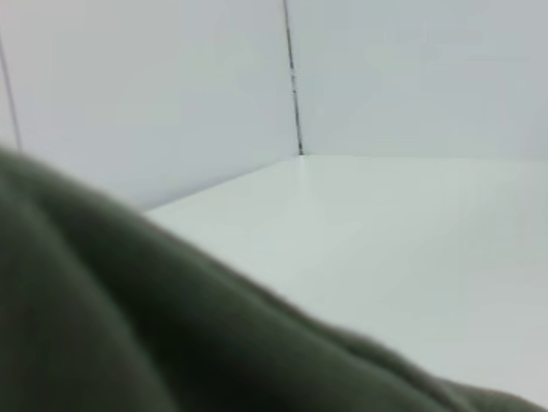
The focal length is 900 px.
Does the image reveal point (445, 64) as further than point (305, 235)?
Yes

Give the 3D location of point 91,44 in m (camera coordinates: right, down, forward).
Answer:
(-0.191, -0.170, 0.950)

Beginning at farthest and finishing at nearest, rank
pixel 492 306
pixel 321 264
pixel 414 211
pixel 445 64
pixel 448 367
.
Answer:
pixel 445 64, pixel 414 211, pixel 321 264, pixel 492 306, pixel 448 367

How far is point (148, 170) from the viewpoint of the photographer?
1.026m

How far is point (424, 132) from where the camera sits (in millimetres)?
1074

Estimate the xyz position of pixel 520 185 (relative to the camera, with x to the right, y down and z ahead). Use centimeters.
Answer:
(25.3, -2.1, 92.9)

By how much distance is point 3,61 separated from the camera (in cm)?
88.5

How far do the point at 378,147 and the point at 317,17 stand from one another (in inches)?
6.99

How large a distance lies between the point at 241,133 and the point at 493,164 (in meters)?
0.308

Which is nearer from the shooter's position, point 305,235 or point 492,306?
point 492,306

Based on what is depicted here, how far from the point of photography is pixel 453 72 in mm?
1027

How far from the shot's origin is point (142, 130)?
1.011 metres

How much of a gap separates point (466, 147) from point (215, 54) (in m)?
0.314

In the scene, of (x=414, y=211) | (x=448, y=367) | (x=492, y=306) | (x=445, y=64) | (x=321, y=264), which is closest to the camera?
(x=448, y=367)

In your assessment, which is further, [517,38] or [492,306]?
[517,38]

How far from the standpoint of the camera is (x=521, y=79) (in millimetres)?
981

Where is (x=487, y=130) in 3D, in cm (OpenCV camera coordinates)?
(24.2, -8.6, 102.3)

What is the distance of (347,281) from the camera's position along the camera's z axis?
0.712 meters

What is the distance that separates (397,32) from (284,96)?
0.181 m

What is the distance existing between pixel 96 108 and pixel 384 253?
0.374 meters

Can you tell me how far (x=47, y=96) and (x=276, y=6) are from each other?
34.0 cm

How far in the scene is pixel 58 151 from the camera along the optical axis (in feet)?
3.087

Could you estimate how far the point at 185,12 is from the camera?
103.1 centimetres
